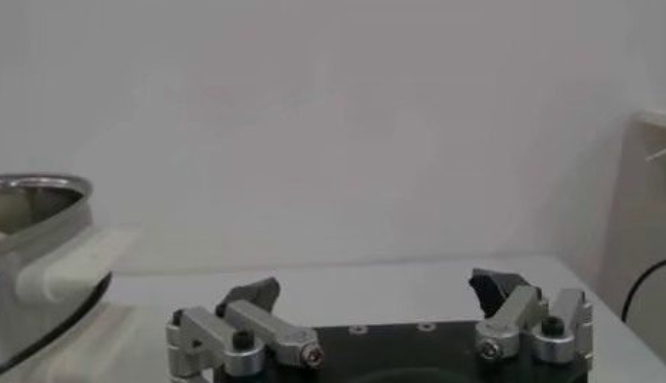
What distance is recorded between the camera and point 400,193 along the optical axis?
71.8cm

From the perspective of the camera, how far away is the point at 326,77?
66.9 cm

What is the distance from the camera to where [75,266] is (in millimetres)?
309

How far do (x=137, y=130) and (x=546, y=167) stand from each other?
612 millimetres

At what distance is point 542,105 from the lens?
67.0 centimetres

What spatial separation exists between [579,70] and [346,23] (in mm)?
340

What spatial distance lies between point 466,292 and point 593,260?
264 millimetres

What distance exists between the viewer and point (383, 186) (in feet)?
2.347

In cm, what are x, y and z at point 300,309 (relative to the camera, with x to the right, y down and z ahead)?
(-4.1, 15.4, 62.4)

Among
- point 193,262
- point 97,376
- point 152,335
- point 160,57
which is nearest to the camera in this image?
point 97,376

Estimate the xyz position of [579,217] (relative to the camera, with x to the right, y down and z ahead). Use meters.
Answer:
(0.386, 0.041, 0.722)

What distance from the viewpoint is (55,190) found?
431 millimetres

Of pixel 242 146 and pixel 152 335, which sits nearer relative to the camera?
pixel 152 335

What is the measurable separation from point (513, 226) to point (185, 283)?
513mm

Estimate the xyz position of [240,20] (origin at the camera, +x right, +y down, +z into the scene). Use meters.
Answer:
(-0.127, -0.236, 0.647)

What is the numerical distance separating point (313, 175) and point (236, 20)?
9.63 inches

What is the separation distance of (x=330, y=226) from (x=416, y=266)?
146 millimetres

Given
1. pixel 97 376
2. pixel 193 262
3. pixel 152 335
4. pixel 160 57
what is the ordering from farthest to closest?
pixel 193 262 → pixel 160 57 → pixel 152 335 → pixel 97 376

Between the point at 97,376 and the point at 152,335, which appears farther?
the point at 152,335

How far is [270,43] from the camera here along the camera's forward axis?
0.657 meters

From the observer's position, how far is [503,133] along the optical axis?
68.5 centimetres

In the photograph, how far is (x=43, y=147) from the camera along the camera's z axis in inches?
27.64

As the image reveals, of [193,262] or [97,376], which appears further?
[193,262]
